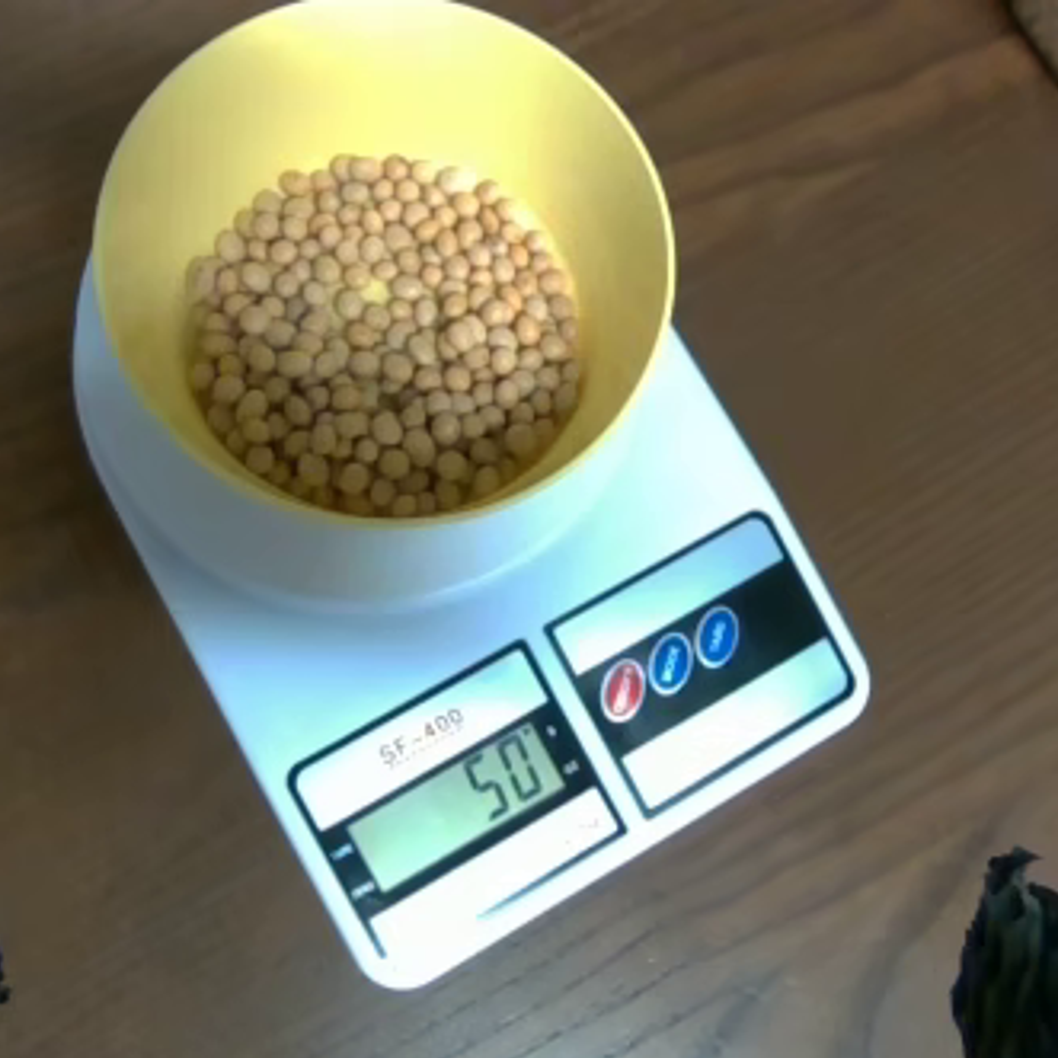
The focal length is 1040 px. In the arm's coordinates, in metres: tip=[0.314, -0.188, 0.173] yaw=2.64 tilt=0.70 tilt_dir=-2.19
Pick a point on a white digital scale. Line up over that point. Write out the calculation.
White digital scale: at (493, 733)
Going straight down, the gripper lands at: (413, 873)
Offset right in the picture ≈ 0.019 m
Offset up in the picture ≈ 0.033 m
Picture right, in the arm's axes = (cos(yaw), sin(yaw)) = (cos(2.64), sin(2.64)) = (-0.877, 0.481)
Picture up, in the arm's axes = (-sin(yaw), cos(yaw)) = (-0.481, -0.877)
Move = offset right * picture right + offset up * picture up = 0.019 * (-0.877, 0.481) + 0.033 * (-0.481, -0.877) = (-0.033, -0.020) m
Goal = tip + move = (0.314, -0.188) + (-0.033, -0.020) = (0.281, -0.208) m
Length of the move = sqrt((-0.033)^2 + (-0.020)^2) = 0.039 m
Already lined up (within 0.02 m)? 0.039 >= 0.02, so no
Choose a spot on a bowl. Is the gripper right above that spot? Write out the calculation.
Bowl: at (365, 78)
Going straight down, the gripper lands at: (413, 873)
Offset right in the picture ≈ -0.017 m
Offset up in the picture ≈ 0.176 m
Picture right, in the arm's axes = (cos(yaw), sin(yaw)) = (cos(2.64), sin(2.64)) = (-0.877, 0.481)
Picture up, in the arm's axes = (-sin(yaw), cos(yaw)) = (-0.481, -0.877)
Move = offset right * picture right + offset up * picture up = -0.017 * (-0.877, 0.481) + 0.176 * (-0.481, -0.877) = (-0.070, -0.163) m
Goal = tip + move = (0.314, -0.188) + (-0.070, -0.163) = (0.244, -0.351) m
Length of the move = sqrt((-0.070)^2 + (-0.163)^2) = 0.177 m
Lined up (within 0.02 m)? 0.177 >= 0.02, so no
